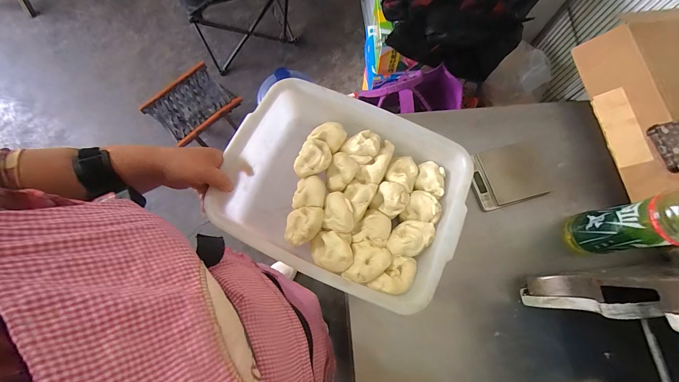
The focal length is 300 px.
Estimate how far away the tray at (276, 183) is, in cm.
48.1
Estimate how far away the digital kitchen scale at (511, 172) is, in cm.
53.7
